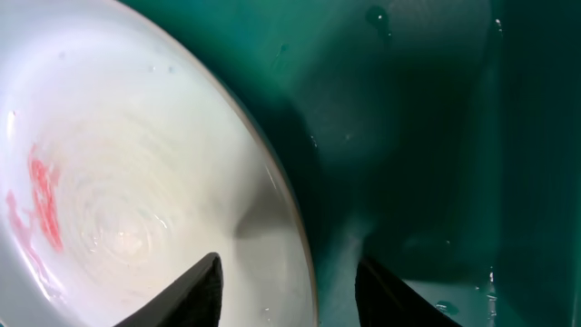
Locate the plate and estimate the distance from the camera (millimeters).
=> (136, 163), 115 millimeters
